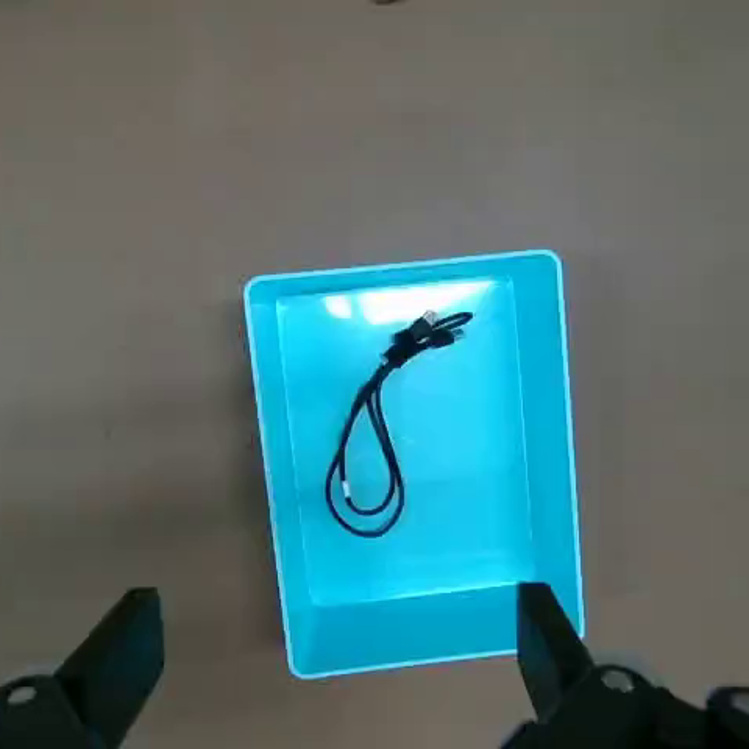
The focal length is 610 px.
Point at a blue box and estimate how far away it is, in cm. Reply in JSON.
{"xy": [478, 409], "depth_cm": 56.8}
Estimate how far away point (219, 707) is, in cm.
58.5
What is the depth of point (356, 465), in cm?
56.7
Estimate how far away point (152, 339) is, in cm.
54.9
